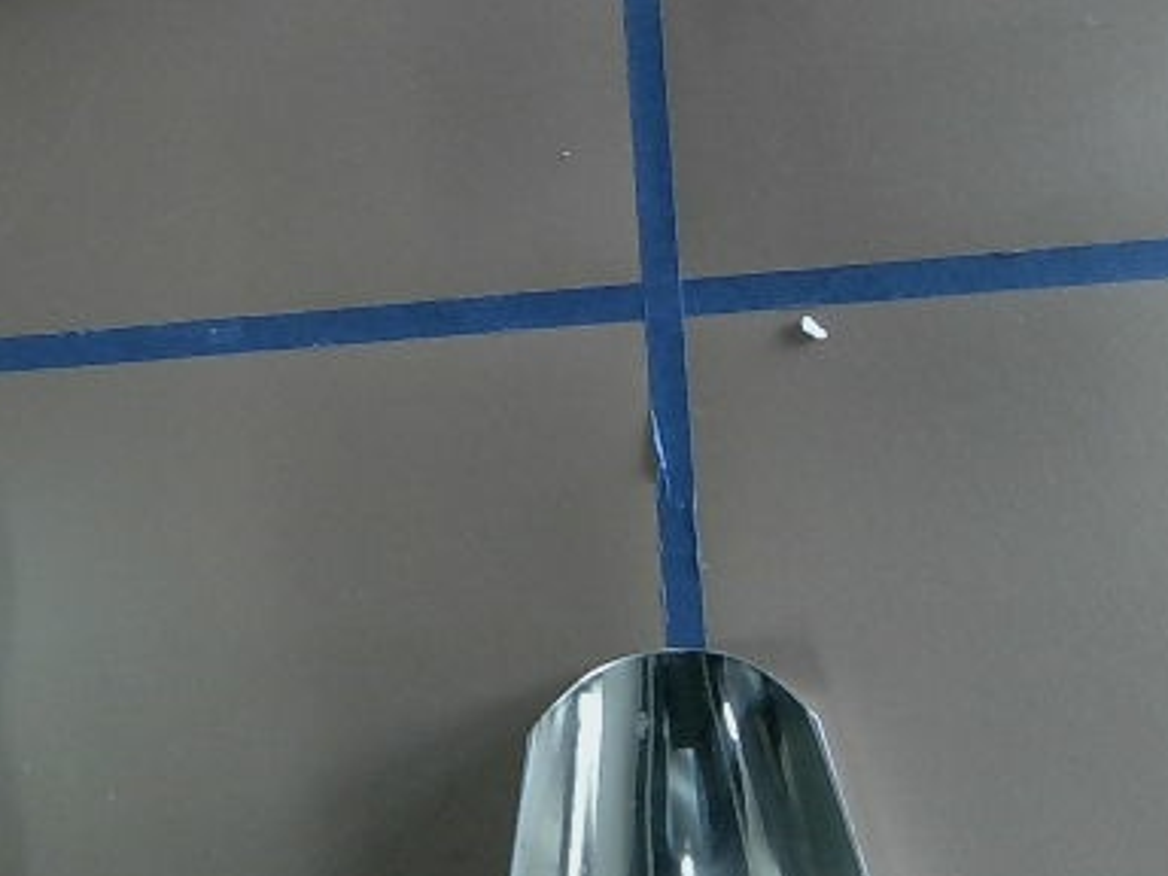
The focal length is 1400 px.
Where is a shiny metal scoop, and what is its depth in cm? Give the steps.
Position in the image: (685, 856)
Endpoints: (518, 822), (847, 822)
Apparent size = 847 − 518 = 329 px
Physical size ≈ 7.9 cm
Depth = focal length × physical size ÷ apparent size = 1400 × 7.9 ÷ 329 = 33.6 cm
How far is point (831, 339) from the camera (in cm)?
36.1
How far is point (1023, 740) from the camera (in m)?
0.34
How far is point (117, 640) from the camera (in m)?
0.38
